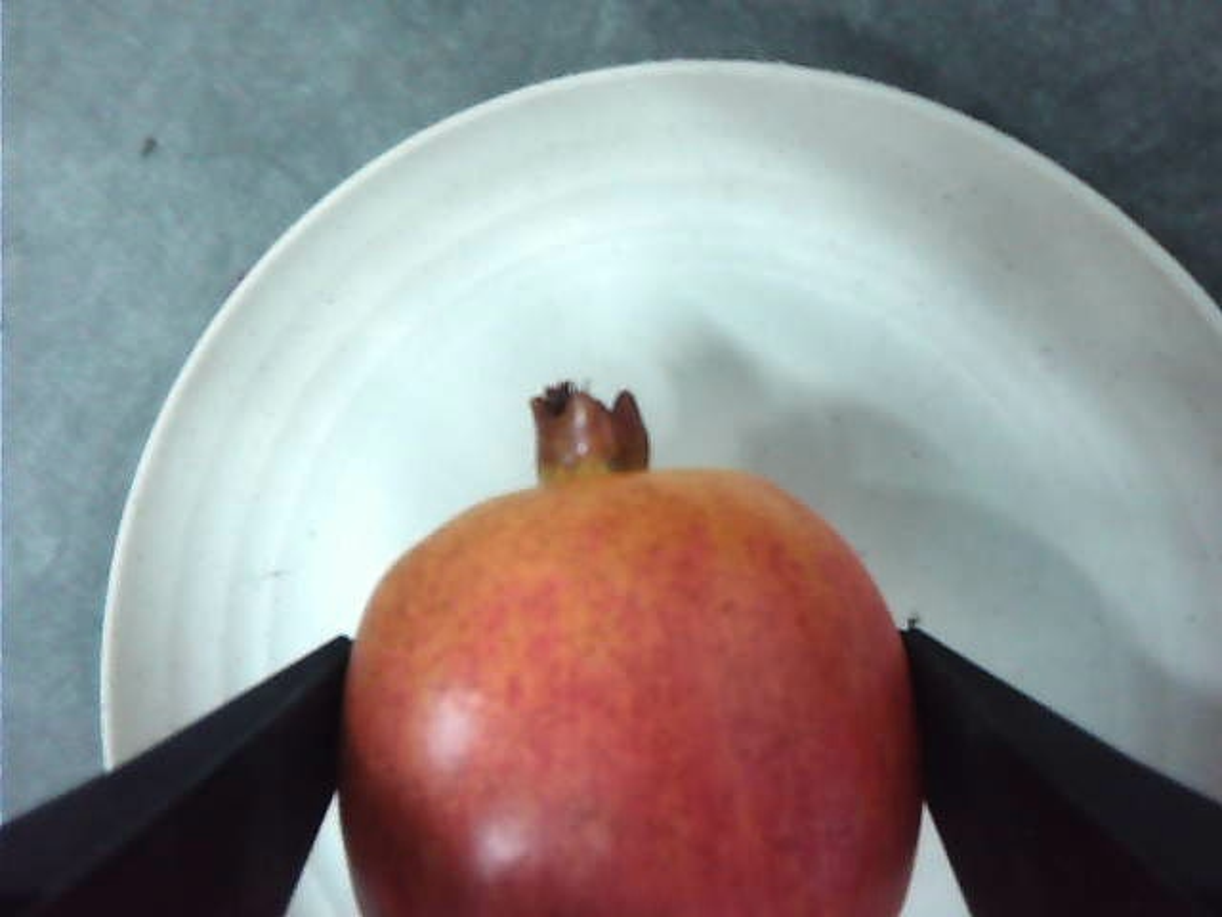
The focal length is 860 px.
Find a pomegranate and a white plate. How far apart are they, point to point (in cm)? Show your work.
Pomegranate: at (631, 702), depth ~ 8.3 cm
White plate: at (860, 300), depth ~ 15.0 cm
Gap across the image ~ 6.4 cm
Depth gap = 15.0 - 8.3 = 6.7 cm
Total distance = sqrt(gap across the image**2 + depth gap**2) = sqrt(6.4**2 + 6.7**2) = 9.3 cm
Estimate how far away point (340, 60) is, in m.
0.182
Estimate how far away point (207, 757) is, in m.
0.088
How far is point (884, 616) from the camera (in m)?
0.107
